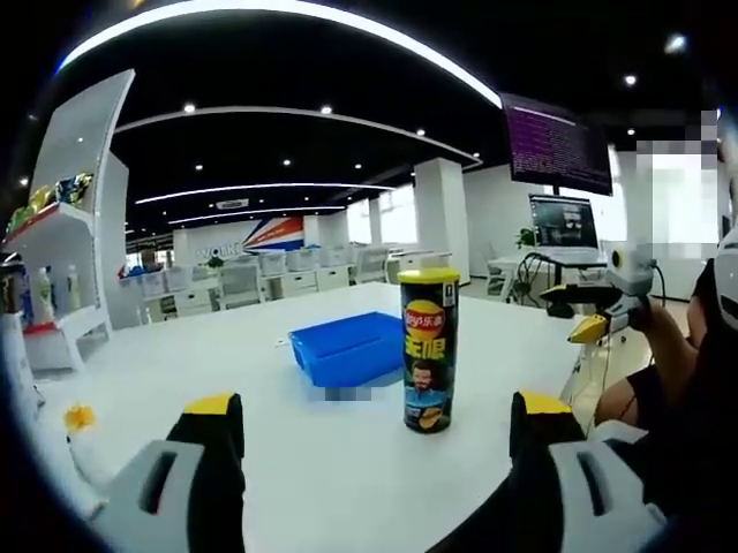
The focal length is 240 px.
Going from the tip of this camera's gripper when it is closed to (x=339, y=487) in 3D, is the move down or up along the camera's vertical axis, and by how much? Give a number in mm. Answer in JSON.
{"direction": "down", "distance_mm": 173}

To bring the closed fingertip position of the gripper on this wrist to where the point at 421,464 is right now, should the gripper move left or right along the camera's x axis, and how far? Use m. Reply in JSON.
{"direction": "right", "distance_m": 0.054}

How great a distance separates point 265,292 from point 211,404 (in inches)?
102.28

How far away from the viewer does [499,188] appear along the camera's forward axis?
4.439 meters

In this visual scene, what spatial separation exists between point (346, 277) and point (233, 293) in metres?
1.317

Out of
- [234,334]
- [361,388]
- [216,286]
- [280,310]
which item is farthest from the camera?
[216,286]

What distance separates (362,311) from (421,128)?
140.62 inches

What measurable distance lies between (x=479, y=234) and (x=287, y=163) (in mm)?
4331

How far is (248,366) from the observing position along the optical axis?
0.472 meters

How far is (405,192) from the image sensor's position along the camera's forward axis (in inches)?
218.44

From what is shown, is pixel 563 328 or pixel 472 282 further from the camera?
pixel 472 282

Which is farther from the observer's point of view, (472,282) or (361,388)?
(472,282)

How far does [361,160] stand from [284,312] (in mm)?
4552

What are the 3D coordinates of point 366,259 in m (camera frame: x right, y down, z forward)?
(-0.128, -0.262, 3.009)

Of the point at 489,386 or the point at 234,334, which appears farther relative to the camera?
the point at 234,334

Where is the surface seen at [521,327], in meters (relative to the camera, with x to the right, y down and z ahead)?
(0.395, 0.127, 0.565)

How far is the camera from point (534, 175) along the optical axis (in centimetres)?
68.9

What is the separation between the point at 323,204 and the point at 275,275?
4.174 metres

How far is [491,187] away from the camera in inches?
180.35

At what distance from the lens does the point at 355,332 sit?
0.563 m

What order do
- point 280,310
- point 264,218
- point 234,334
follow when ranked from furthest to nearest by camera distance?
1. point 264,218
2. point 280,310
3. point 234,334

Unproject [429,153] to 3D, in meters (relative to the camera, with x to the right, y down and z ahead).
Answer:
(1.084, -2.596, 4.383)

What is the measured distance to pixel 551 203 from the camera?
30.69 inches

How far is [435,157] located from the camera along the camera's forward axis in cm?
442.2

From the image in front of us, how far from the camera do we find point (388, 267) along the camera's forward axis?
3.218 metres

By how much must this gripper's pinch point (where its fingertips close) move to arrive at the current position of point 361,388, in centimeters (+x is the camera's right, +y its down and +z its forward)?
(-2.4, 13.8, 26.9)

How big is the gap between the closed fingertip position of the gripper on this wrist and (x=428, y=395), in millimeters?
172
